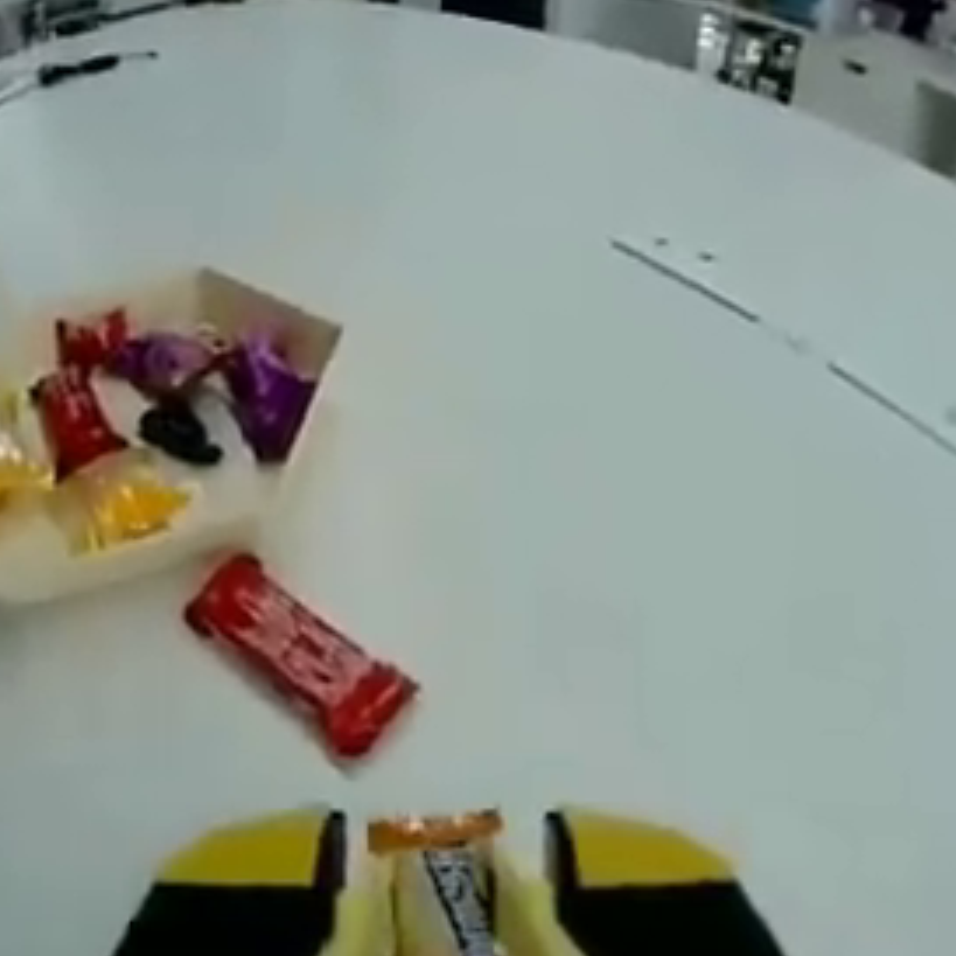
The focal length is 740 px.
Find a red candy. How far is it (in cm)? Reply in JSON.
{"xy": [320, 674], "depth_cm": 23.3}
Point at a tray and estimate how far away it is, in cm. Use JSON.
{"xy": [12, 551], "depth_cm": 26.6}
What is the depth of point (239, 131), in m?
0.660
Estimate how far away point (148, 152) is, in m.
0.623
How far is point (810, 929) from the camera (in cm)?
17.7
